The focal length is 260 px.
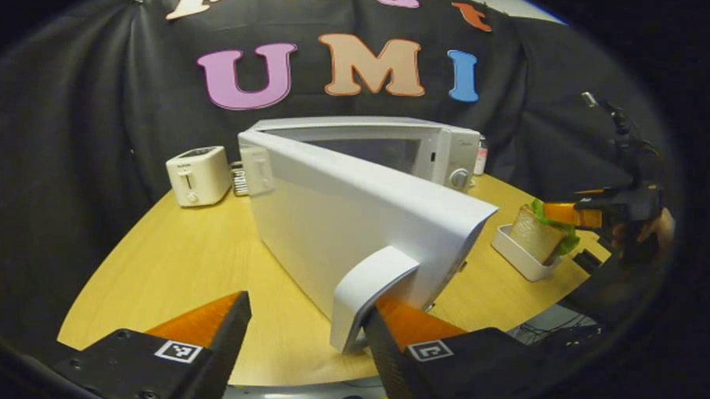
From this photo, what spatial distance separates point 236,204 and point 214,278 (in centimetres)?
30.4

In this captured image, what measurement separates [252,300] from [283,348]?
0.10 meters

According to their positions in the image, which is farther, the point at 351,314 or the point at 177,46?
the point at 177,46

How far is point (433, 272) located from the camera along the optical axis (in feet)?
0.39

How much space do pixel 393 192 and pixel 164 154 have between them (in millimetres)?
851

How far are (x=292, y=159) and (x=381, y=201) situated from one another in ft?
0.34

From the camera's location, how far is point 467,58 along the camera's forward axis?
789 millimetres

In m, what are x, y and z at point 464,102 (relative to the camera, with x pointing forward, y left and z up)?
(0.882, -0.466, 0.441)

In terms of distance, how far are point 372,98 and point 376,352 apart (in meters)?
0.83

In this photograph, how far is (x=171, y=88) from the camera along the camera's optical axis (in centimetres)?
56.1

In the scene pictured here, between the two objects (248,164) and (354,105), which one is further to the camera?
(354,105)

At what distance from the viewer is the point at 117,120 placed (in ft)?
1.58

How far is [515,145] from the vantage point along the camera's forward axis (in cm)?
93.2

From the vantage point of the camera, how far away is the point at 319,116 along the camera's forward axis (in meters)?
0.76

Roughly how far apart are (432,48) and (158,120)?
3.328 feet

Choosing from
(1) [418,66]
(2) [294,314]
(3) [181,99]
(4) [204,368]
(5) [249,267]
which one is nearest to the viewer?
(4) [204,368]

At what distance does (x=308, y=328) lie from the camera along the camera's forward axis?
25.4 centimetres

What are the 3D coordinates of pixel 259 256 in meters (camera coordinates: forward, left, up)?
(0.384, 0.157, -0.109)

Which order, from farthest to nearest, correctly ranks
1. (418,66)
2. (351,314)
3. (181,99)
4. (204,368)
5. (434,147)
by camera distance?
(418,66) → (181,99) → (434,147) → (351,314) → (204,368)

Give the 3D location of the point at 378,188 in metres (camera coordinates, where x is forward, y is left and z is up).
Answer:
(0.138, -0.013, 0.007)

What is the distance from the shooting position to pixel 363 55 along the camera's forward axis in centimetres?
70.4

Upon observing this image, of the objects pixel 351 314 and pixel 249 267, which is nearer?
pixel 351 314

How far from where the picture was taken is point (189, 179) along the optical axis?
1.651ft
